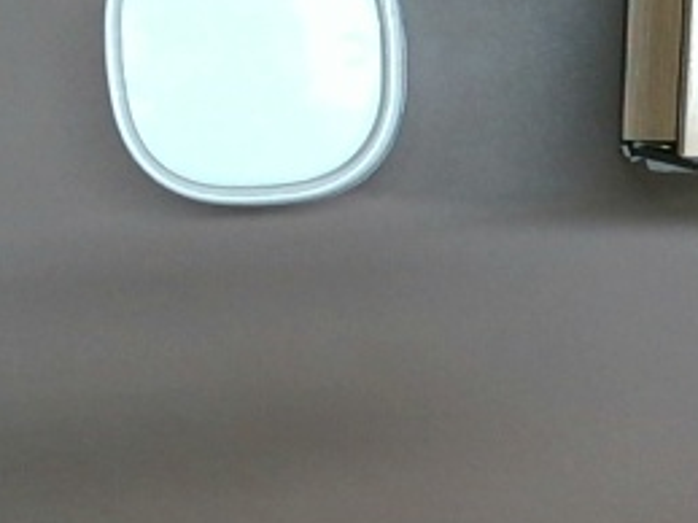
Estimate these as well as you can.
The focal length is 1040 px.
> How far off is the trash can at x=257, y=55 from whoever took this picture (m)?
around 0.469 m
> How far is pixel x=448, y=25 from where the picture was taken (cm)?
around 58.2 cm
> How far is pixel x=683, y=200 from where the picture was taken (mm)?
around 584 mm
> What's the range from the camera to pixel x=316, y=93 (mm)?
around 467 mm
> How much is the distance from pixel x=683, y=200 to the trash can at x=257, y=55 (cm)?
around 26.5 cm
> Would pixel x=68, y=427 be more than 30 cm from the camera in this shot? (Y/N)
Y
